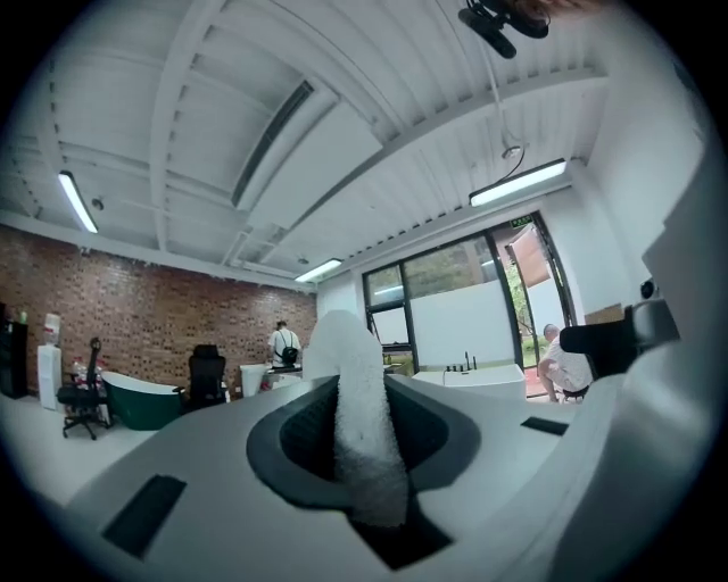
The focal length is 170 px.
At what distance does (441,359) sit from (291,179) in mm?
3245

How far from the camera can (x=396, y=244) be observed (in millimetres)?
3036

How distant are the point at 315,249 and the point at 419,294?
2.146 metres

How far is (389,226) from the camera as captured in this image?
276.4 centimetres

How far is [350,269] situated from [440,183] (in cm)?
253.7

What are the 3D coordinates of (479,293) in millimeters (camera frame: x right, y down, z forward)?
(1925, 97, 2466)

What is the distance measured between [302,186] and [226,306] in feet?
8.823

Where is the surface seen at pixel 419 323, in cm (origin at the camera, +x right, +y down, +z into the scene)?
(106.7, 65.4, 302.2)

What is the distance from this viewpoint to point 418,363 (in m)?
2.886

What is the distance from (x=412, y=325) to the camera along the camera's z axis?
10.090ft

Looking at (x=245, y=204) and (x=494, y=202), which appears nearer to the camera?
(x=245, y=204)

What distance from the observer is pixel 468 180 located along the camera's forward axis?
5.887ft

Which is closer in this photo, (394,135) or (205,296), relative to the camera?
(394,135)

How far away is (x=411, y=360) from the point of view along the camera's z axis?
295.9cm

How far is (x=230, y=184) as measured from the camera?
148.8 centimetres

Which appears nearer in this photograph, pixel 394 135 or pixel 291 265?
pixel 394 135

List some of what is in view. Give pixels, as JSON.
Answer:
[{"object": "cloth", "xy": [362, 423]}]

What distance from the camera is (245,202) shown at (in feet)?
4.726
